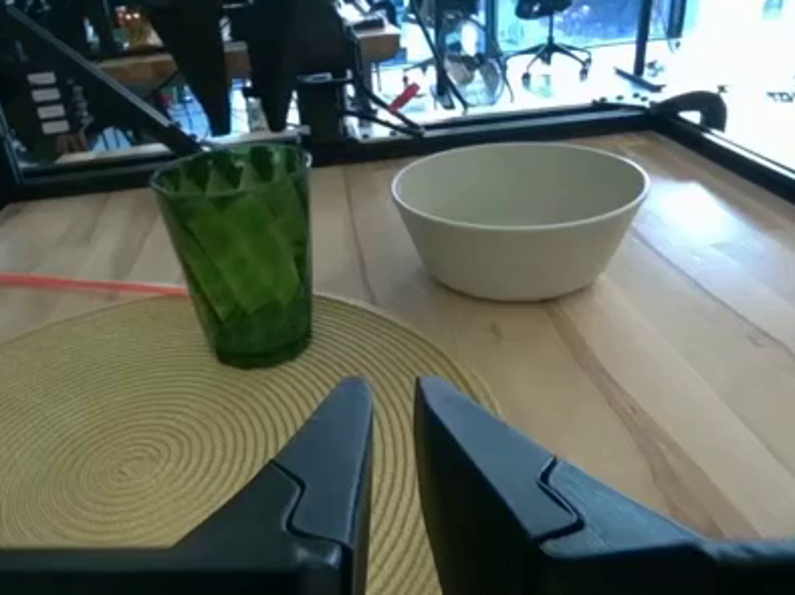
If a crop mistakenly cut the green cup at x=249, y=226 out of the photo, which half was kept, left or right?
right
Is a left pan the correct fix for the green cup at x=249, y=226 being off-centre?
yes
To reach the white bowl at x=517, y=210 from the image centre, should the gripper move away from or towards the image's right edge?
towards
